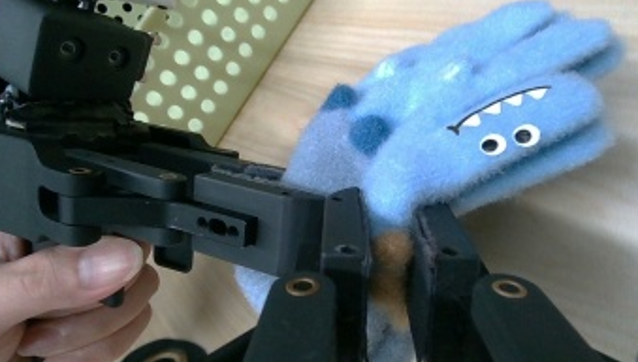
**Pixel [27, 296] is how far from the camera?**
Pixel [27, 296] is at a depth of 13.0 cm.

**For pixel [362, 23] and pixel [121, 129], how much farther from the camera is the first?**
The additional distance from the camera to pixel [362, 23], beyond pixel [121, 129], is 7.9 cm.

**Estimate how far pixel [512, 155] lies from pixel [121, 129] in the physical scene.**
A straight line from pixel [121, 129] to pixel [512, 155] would be 14.6 cm long.

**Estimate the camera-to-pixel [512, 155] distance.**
Seen from the camera, pixel [512, 155] lies at a depth of 8.7 cm.

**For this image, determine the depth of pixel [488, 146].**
Seen from the camera, pixel [488, 146] lies at a depth of 9.1 cm.

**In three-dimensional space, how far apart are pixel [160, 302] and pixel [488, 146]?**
The straight-line distance between pixel [160, 302] and pixel [488, 146] is 22.8 cm.

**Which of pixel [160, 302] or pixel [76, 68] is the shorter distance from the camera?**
Looking at pixel [160, 302] and pixel [76, 68], what sits nearer the lens is pixel [76, 68].

